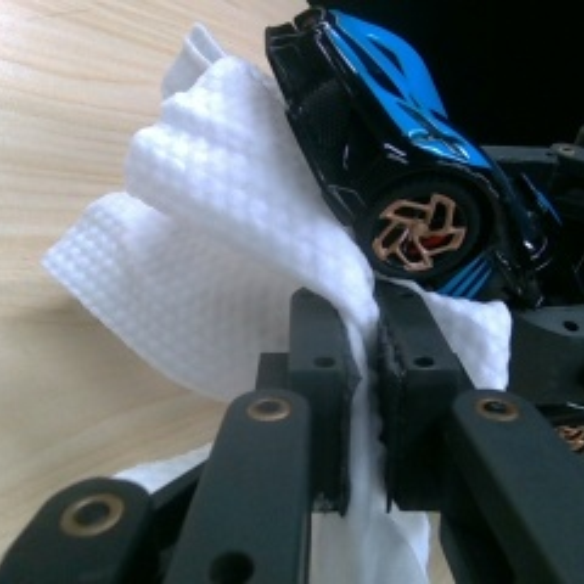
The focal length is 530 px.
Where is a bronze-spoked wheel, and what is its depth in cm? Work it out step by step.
Location: (417, 229)
Opposite edges: (368, 256), (475, 202)
Size in the image = sqrt((475 - 368)**2 + (256 - 202)**2) = 120 px
Actual size ~ 2.2 cm
Depth = focal length * actual size / size in the image = 530 * 2.2 / 120 = 9.7 cm
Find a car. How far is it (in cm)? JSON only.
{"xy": [453, 225], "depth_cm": 10.0}
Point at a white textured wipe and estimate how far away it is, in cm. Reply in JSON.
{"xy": [178, 283], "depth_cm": 10.6}
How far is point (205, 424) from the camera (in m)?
0.168
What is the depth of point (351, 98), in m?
0.088
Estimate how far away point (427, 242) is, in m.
0.101
